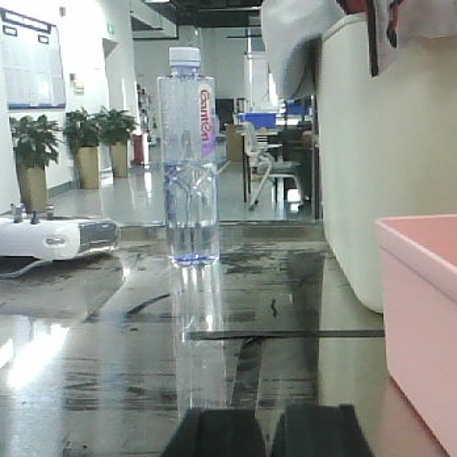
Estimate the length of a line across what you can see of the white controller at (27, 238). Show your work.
Actual size: about 3.8 cm
Edges: (27, 256), (28, 219)
Size in the image = sqrt((28 - 27)^2 + (256 - 219)^2) = 37 px
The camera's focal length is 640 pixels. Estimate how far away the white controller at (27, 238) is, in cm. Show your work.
Distance = focal length * actual size / size in the image = 640 * 3.8 / 37 = 65.7 cm
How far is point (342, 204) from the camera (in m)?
0.582
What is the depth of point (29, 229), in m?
0.655
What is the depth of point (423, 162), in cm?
47.7
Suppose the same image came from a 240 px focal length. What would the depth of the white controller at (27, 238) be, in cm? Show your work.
Distance = focal length * actual size / size in the image = 240 * 3.8 / 37 = 24.6 cm
